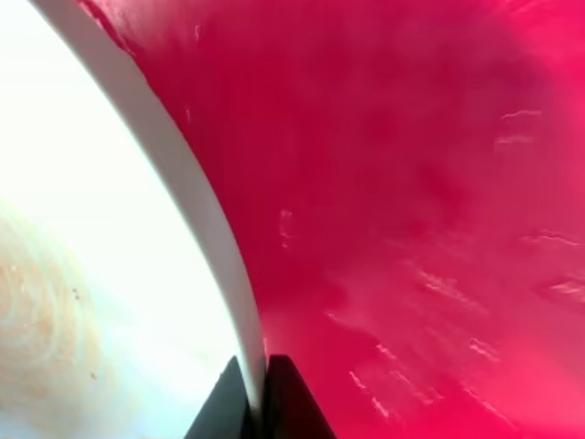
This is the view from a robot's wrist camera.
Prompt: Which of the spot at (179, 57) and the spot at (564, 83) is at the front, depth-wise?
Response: the spot at (564, 83)

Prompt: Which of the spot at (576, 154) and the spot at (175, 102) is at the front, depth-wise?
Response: the spot at (576, 154)

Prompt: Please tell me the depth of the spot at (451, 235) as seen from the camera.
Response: 0.164 meters

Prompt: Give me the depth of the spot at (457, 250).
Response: 0.165 meters

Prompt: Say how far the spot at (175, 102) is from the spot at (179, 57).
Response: 0.016 meters

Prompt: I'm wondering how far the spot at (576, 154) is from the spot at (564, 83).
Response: 0.021 meters

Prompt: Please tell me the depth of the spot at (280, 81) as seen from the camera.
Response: 0.161 meters

